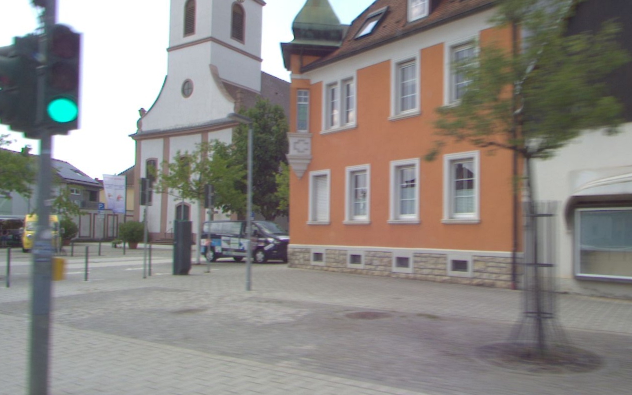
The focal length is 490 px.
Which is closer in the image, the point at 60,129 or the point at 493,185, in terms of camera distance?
the point at 60,129

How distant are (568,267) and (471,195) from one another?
11.8ft

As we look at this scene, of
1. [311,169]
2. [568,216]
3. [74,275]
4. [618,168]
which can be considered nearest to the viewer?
[618,168]

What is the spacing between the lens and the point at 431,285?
45.2 ft

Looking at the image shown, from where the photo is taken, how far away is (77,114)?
4.52 metres

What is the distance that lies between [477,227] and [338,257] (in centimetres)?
592

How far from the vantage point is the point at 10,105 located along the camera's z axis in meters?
4.38

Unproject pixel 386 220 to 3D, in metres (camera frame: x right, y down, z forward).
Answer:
(2.39, 0.74, 16.32)

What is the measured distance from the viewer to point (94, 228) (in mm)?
56985

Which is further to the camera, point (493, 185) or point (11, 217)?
point (11, 217)

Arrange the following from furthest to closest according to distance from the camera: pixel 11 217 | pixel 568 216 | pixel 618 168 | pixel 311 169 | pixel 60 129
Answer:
pixel 11 217
pixel 311 169
pixel 568 216
pixel 618 168
pixel 60 129

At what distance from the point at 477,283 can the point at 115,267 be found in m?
15.3

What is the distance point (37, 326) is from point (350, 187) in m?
11.5

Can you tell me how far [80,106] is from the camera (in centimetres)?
443

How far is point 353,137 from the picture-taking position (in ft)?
58.4

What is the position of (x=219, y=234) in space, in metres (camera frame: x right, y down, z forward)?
(-4.54, 1.74, 24.49)

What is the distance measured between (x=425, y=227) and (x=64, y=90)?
12.0 metres

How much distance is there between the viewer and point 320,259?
19.0 meters

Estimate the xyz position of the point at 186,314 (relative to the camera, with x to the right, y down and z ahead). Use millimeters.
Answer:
(-2228, 1977, 8901)

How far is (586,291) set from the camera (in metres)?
11.0

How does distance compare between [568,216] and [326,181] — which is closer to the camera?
[568,216]

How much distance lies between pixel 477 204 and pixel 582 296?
12.3 ft

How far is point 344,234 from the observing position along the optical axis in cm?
1792
